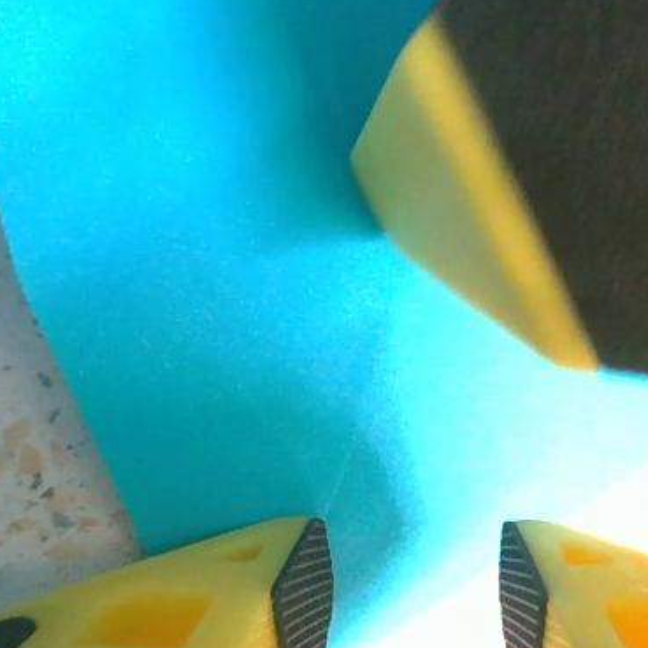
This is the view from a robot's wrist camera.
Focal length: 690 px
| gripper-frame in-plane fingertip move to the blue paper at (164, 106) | 2.9 cm to the left; 5.7 cm up |
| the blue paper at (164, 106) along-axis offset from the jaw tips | 1.3 cm |
